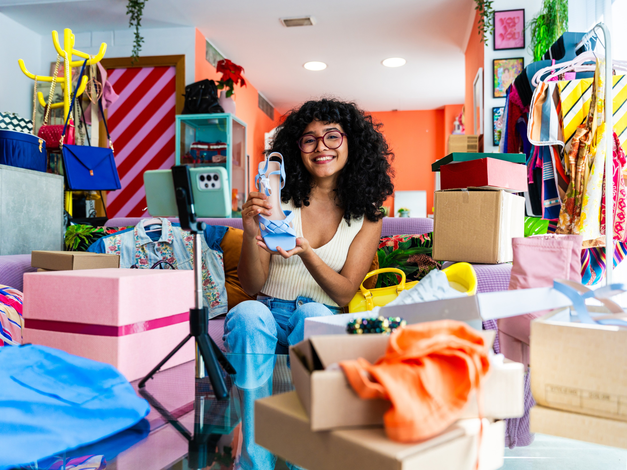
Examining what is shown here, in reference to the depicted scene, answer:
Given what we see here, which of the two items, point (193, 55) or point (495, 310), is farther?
point (193, 55)

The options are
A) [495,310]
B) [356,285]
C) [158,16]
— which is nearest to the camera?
[495,310]

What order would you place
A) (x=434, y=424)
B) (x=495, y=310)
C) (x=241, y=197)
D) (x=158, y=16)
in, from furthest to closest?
(x=241, y=197) → (x=158, y=16) → (x=495, y=310) → (x=434, y=424)

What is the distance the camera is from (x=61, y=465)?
0.50 meters

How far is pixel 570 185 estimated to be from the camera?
1712mm

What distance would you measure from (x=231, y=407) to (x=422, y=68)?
533cm

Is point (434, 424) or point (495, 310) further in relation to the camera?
point (495, 310)

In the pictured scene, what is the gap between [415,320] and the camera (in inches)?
21.1

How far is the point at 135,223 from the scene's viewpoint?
7.52ft

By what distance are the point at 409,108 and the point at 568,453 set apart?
7.10 m

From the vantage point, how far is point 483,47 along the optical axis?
11.2ft

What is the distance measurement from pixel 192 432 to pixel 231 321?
59 cm

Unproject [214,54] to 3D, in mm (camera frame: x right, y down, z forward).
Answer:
(-1059, -1940, 4750)

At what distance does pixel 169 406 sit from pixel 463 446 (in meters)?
0.46

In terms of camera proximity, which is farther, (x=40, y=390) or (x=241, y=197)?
(x=241, y=197)

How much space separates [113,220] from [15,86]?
2793 millimetres

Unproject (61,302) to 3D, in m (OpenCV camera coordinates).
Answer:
(-0.40, 0.11, 0.70)

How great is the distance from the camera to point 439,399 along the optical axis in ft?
1.14

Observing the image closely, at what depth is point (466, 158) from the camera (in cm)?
148

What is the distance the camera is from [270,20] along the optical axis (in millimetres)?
4063

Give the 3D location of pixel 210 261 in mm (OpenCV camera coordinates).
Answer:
(-428, 110, 1846)

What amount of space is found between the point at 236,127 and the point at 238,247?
306 centimetres

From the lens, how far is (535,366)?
444 mm
